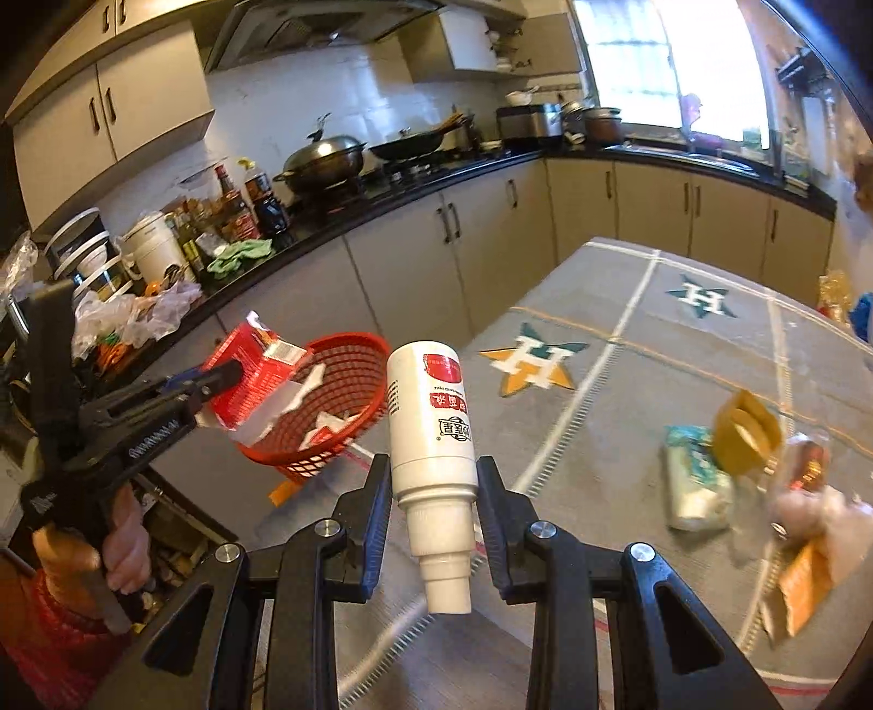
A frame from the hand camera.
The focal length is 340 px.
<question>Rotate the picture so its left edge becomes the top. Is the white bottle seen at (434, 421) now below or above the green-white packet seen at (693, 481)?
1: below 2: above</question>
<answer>2</answer>
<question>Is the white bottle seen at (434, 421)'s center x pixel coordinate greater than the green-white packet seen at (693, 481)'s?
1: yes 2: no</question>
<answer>2</answer>
